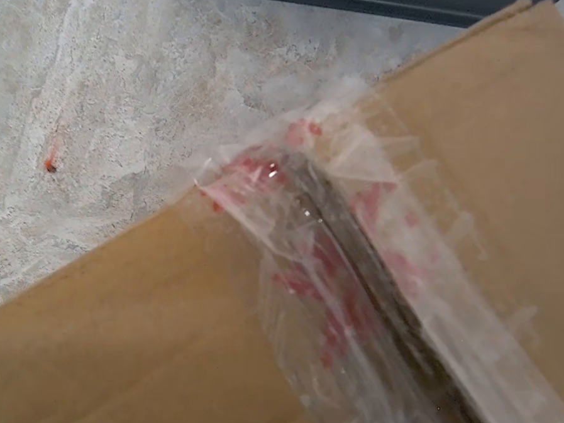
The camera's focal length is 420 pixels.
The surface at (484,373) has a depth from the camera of 10 cm.
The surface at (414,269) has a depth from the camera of 10 cm.
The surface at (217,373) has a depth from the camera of 9 cm.
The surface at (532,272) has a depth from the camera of 12 cm.
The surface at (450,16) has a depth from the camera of 33 cm.
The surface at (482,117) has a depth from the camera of 13 cm.
